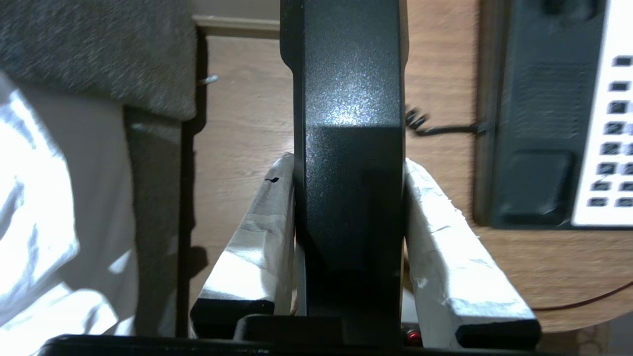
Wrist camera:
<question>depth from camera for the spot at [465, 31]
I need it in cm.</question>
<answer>~27.5 cm</answer>
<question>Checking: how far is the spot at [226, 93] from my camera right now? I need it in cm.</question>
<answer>~85.3 cm</answer>
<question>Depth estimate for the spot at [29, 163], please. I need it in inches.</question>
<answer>~12.1 in</answer>
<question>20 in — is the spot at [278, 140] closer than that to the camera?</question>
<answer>No</answer>
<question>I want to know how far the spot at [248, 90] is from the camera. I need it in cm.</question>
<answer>~85.4 cm</answer>
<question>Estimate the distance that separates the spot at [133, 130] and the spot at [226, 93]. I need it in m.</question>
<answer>~0.350 m</answer>
